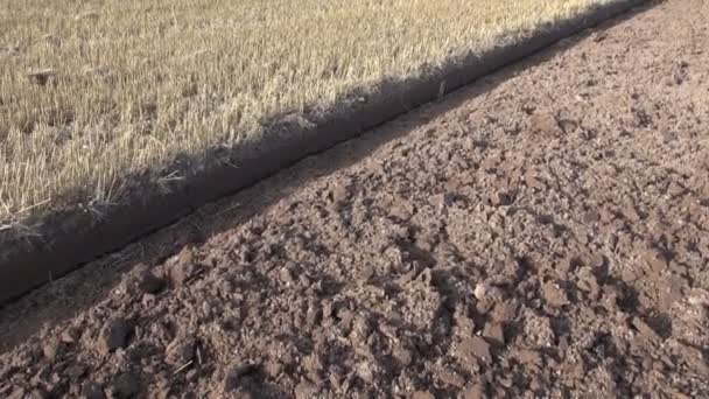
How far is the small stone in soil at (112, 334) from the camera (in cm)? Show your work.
Edges: (114, 317), (114, 351)
True span ~ 15.6 cm
Span in pixels = 351 - 317 = 34 px
Focal length ~ 610 px
Depth = focal length * true span / span in pixels = 610 * 15.6 / 34 = 279.9 cm
